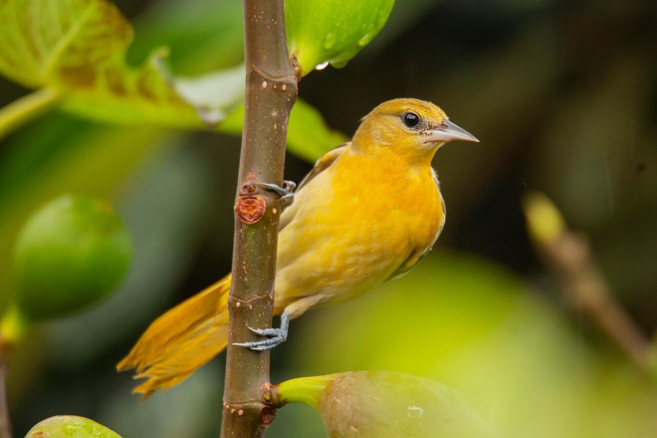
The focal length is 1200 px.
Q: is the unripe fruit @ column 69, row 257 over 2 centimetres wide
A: Yes.
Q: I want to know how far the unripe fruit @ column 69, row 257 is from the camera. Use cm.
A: About 47.8 centimetres.
